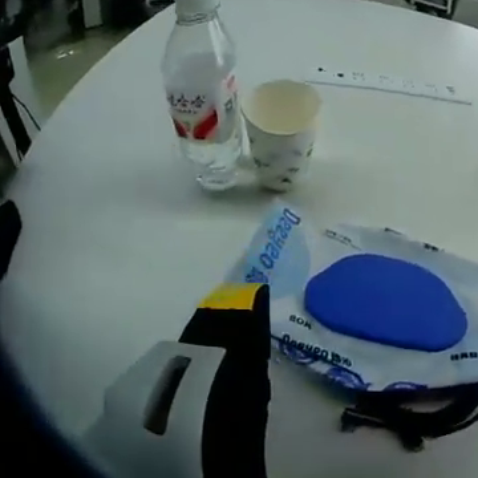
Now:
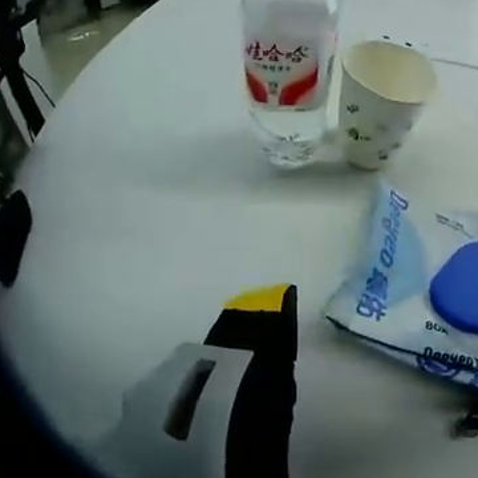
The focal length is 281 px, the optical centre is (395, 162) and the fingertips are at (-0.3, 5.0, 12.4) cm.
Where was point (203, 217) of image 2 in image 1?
[150, 228]
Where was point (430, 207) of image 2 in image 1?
[323, 223]
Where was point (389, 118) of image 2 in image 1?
[278, 148]
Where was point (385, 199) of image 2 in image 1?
[275, 216]
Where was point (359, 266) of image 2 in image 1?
[241, 265]
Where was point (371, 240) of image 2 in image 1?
[251, 248]
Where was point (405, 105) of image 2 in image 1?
[287, 136]
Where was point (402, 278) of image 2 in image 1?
[282, 279]
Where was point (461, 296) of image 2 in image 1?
[331, 299]
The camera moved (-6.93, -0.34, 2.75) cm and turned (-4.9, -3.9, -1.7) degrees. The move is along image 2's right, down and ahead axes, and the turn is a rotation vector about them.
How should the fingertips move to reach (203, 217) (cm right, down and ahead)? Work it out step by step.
Match in image 1: (150, 228)
Lens distortion: too large to triangulate
Depth by eye ≈ 15.7 cm
Right of the camera ≈ -13.1 cm
Down from the camera ≈ 3.7 cm
Offset = (right, down, depth) - fingertips = (-13.1, 3.7, 15.7) - (-0.3, 5.0, 12.4) = (-12.8, -1.3, 3.3) cm
Between the fingers? no
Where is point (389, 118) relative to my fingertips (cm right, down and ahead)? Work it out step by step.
Match in image 1: (278, 148)
Lens distortion: too large to triangulate
Depth by eye ≈ 16.9 cm
Right of the camera = (x - centre x) × depth / focal length = (389 - 395) × 16.9 / 281 = -0.4 cm
Down from the camera = (y - centre y) × depth / focal length = (118 - 162) × 16.9 / 281 = -2.6 cm
Offset = (right, down, depth) - fingertips = (-0.4, -2.6, 16.9) - (-0.3, 5.0, 12.4) = (-0.1, -7.6, 4.5) cm
Between the fingers? no
